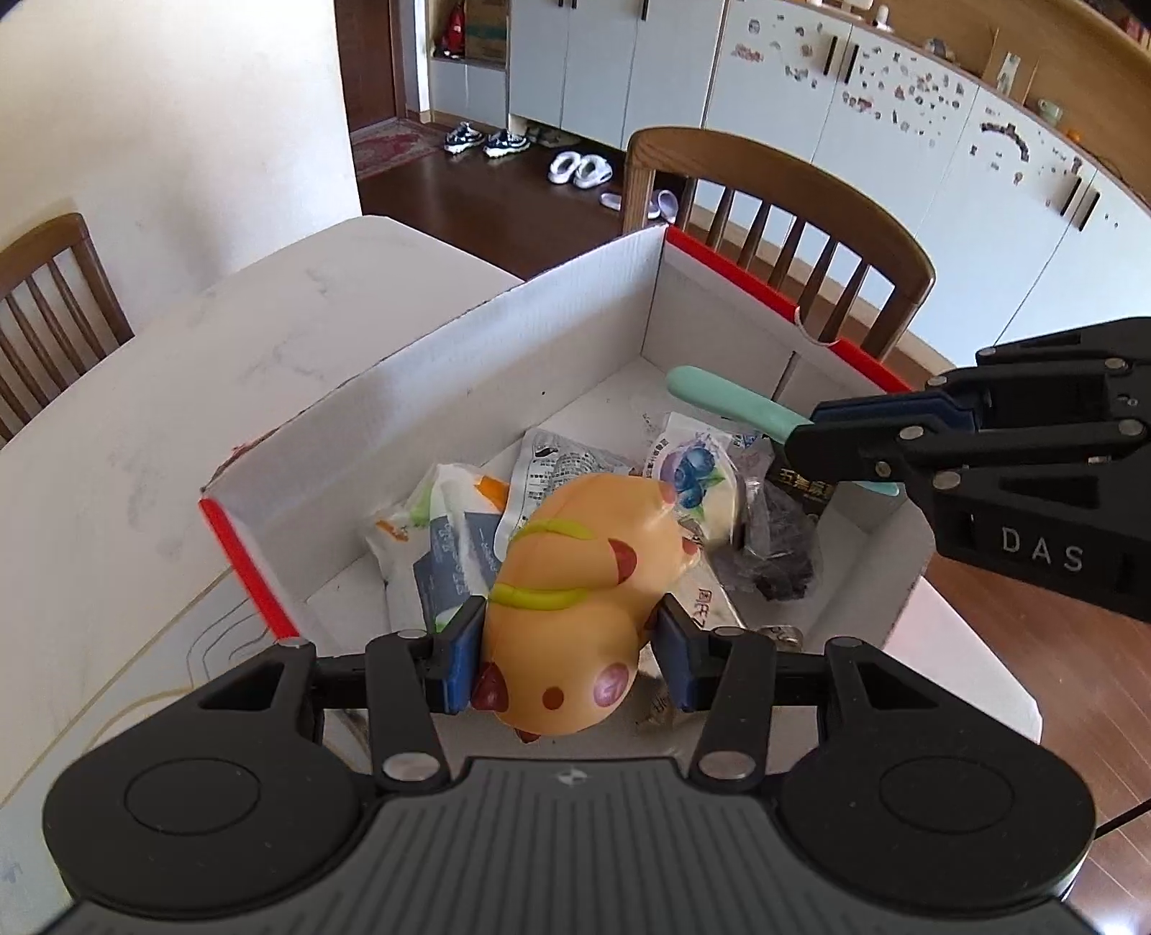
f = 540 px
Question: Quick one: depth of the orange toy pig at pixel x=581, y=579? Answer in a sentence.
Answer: That's 4.9 in.

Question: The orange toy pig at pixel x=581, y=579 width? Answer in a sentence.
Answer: I'd say 1.6 in.

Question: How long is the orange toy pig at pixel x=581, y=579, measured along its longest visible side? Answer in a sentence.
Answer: It's 2.8 in long.

